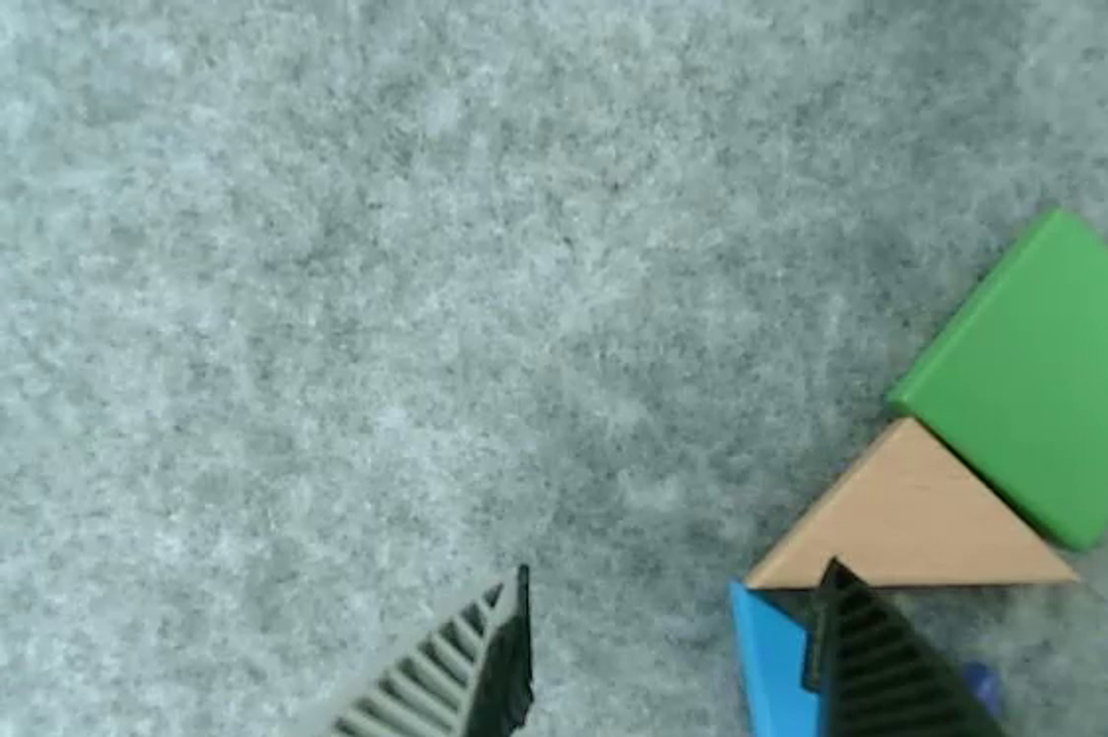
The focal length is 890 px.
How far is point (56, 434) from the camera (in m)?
0.136
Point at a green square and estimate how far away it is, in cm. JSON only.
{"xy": [1067, 379], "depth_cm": 12.7}
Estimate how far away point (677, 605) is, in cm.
13.9
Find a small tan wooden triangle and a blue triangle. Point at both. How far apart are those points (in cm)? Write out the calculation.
Small tan wooden triangle: at (909, 517), depth ≈ 12.8 cm
Blue triangle: at (769, 639), depth ≈ 13.2 cm
Gap in the image plane ≈ 2.7 cm
Depth gap = 13.2 - 12.8 = 0.4 cm
Distance = √(gap in the image plane² + depth gap²) = √(2.7² + 0.4²) = 2.7 cm
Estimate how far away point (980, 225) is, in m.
0.135
